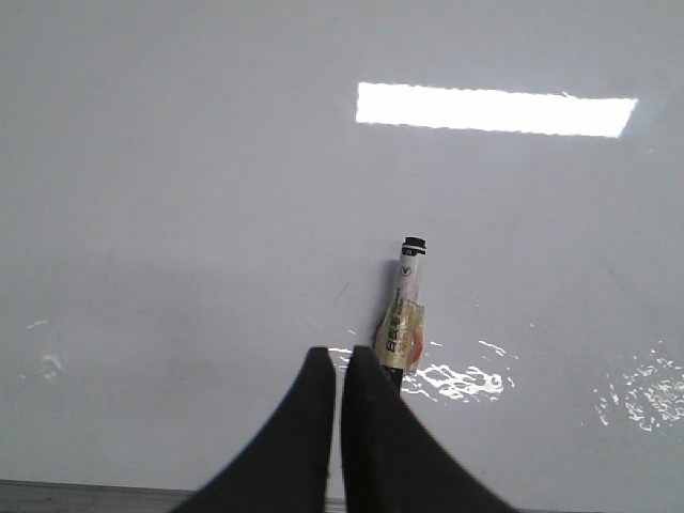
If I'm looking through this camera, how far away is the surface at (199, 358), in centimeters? 32.9 centimeters
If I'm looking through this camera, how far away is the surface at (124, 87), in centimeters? 35.7 centimeters
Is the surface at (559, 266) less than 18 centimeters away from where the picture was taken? no
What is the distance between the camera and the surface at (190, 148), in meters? 0.354 meters
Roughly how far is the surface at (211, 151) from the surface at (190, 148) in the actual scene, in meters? 0.013 meters
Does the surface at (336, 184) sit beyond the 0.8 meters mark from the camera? no
